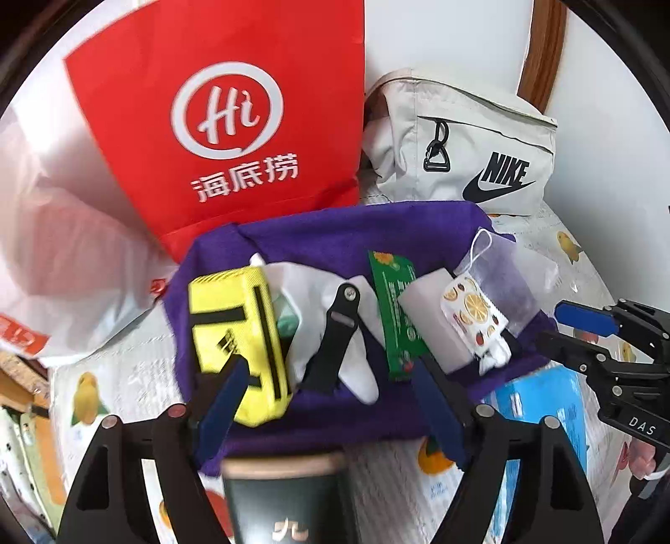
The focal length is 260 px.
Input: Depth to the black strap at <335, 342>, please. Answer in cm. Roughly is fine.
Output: 19 cm
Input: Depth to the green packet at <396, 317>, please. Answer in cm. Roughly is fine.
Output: 21 cm
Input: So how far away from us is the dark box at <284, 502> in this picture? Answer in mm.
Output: 108 mm
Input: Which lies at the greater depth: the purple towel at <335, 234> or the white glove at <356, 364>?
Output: the purple towel
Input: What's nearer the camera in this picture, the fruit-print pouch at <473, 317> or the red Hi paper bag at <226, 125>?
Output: the red Hi paper bag
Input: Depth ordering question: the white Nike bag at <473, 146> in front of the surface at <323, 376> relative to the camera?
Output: no
